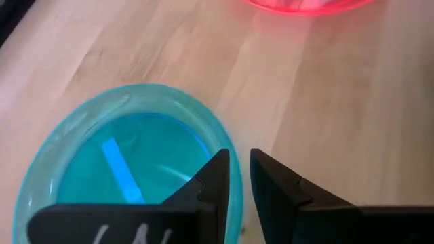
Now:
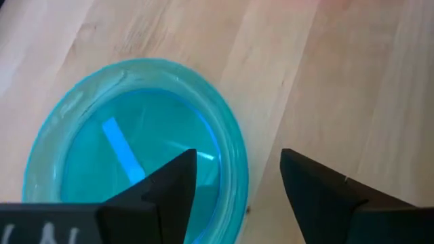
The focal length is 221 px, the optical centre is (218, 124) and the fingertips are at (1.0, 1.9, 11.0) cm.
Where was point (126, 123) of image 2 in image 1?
[125, 144]
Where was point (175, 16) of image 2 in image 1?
[177, 47]
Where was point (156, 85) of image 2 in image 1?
[157, 109]
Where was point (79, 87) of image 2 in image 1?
[82, 108]
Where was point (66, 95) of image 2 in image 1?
[69, 115]
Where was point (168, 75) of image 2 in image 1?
[169, 100]
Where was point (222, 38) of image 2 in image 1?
[220, 68]
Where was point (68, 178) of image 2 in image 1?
[62, 198]
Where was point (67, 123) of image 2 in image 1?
[68, 141]
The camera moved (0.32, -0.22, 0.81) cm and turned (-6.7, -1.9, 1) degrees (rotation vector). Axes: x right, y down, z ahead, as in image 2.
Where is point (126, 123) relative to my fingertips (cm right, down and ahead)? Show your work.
Same point in image 1: (125, 144)
Lens distortion: small
Without the rotation = (125, 144) rotated by (6.7, 1.9, -1) degrees = (134, 120)
Disparity in x = 134 - 126 = 8 px, too small to triangulate
Estimated depth ≈ 16.0 cm
Right of the camera = (x - centre x) · depth / focal length = (126 - 218) · 16.0 / 221 = -6.7 cm
Down from the camera = (y - centre y) · depth / focal length = (123 - 124) · 16.0 / 221 = -0.1 cm
From the fingertips = (right, down, depth) - fingertips = (-6.7, -0.1, 16.0) - (1.0, 1.9, 11.0) = (-7.7, -2.0, 5.0) cm
Is that point where the fingertips would close? no
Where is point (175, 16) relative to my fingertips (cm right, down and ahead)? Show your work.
Same point in image 1: (177, 47)
Lens distortion: small
Without the rotation = (177, 47) rotated by (6.7, 1.9, -1) degrees = (181, 18)
Disparity in x = 181 - 175 = 6 px, too small to triangulate
Estimated depth ≈ 17.5 cm
Right of the camera = (x - centre x) · depth / focal length = (175 - 218) · 17.5 / 221 = -3.4 cm
Down from the camera = (y - centre y) · depth / focal length = (16 - 124) · 17.5 / 221 = -8.6 cm
From the fingertips = (right, down, depth) - fingertips = (-3.4, -8.6, 17.5) - (1.0, 1.9, 11.0) = (-4.4, -10.5, 6.5) cm
Is that point where the fingertips would close? no
